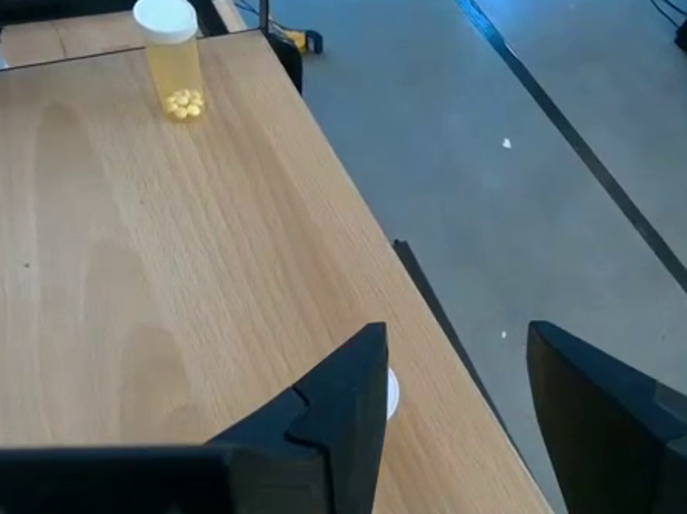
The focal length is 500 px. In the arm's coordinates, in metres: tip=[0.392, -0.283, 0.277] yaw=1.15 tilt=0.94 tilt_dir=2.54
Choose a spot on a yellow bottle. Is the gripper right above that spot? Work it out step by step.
Yellow bottle: pixel (168, 56)
Going straight down, the gripper lands at: (366, 452)
Gap right in the picture ≈ -0.117 m
Gap up in the picture ≈ 0.166 m
Picture right, in the arm's axes = (cos(yaw), sin(yaw)) = (cos(1.15), sin(1.15)) = (0.408, 0.913)
Picture up, in the arm's axes = (-sin(yaw), cos(yaw)) = (-0.913, 0.408)
Move = gap right × picture right + gap up × picture up = -0.117 × (0.408, 0.913) + 0.166 × (-0.913, 0.408) = (-0.199, -0.039) m
Target = tip + move = (0.392, -0.283) + (-0.199, -0.039) = (0.193, -0.322) m
Length of the move = √((-0.199)² + (-0.039)²) = 0.203 m
Lined up (within 0.02 m)? 0.203 ≥ 0.02, so no
